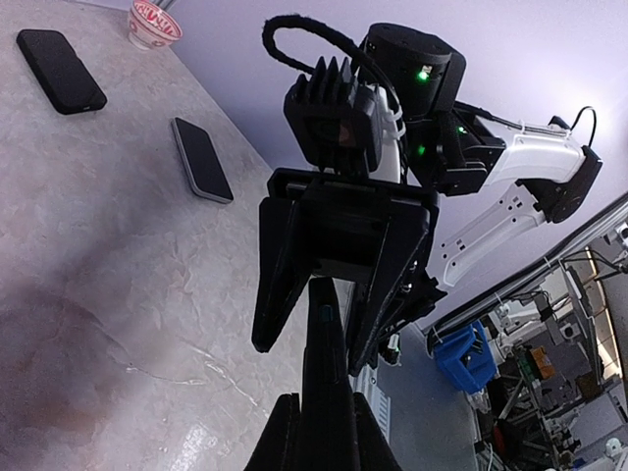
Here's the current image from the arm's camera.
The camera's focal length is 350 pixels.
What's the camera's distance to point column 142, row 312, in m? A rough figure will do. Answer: Approximately 0.26 metres
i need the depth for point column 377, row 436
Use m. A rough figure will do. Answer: Approximately 0.07 metres
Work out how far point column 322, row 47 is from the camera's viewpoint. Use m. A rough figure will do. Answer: Approximately 0.62 metres
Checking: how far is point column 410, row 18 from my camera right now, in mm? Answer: Approximately 569 millimetres
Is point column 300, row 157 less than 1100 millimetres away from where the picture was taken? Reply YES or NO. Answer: YES
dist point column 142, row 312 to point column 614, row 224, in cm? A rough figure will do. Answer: Approximately 93 centimetres
